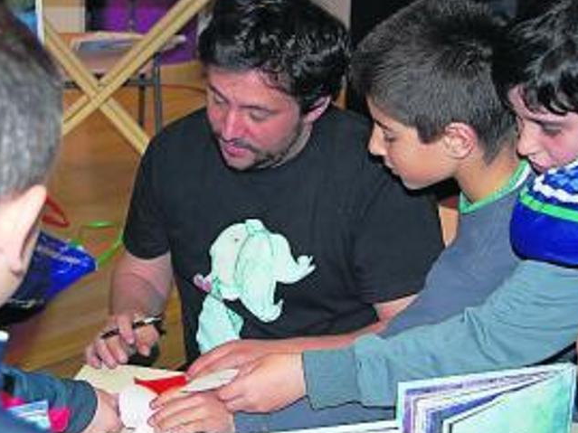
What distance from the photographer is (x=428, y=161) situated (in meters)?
1.52

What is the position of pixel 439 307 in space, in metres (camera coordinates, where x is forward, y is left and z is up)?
(1.46, -0.19, -0.11)

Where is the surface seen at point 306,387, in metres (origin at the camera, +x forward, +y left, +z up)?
(1.37, -0.02, -0.20)

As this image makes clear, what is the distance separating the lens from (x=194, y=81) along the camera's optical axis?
17.8 ft

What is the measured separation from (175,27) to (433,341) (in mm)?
2232

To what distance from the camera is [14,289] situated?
0.85 meters

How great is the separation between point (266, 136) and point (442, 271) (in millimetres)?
341

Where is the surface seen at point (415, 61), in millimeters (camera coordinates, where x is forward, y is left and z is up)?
(1507, -163, 200)

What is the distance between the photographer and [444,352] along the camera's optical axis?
134cm

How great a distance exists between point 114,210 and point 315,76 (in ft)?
6.90

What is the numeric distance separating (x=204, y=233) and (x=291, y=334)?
0.20 m

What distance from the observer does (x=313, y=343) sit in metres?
1.66

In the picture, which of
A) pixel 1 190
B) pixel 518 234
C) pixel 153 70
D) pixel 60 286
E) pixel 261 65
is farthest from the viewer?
pixel 153 70

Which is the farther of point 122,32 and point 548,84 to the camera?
point 122,32

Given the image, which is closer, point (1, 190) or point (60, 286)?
point (1, 190)

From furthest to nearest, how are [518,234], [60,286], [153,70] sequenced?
[153,70]
[60,286]
[518,234]

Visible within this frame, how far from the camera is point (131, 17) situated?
484 cm

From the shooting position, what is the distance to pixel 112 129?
15.5ft

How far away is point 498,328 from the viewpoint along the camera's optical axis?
1.30 m

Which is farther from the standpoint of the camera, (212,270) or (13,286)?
(212,270)

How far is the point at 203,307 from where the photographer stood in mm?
1772

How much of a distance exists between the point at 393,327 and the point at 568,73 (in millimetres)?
398

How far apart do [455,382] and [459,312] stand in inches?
13.7
